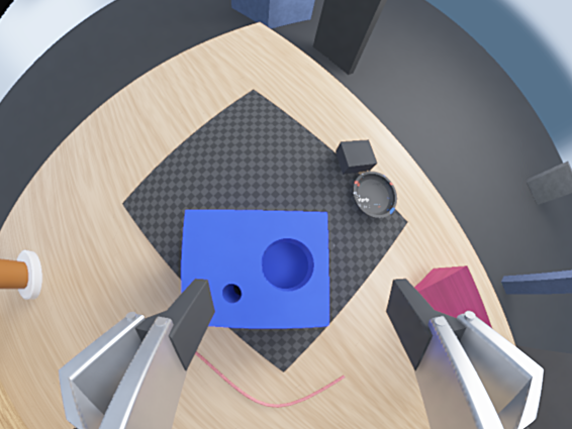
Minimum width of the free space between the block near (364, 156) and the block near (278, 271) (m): 0.085m
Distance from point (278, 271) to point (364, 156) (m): 0.186m
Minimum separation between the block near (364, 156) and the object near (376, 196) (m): 0.005m
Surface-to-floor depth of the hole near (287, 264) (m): 0.032m
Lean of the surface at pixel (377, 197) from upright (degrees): 90°
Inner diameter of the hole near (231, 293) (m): 0.019m
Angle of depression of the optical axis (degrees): 75°
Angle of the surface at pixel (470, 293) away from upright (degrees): 46°
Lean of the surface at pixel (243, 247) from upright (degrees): 90°
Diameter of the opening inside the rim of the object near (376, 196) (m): 0.060m
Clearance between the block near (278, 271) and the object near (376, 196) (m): 0.063m
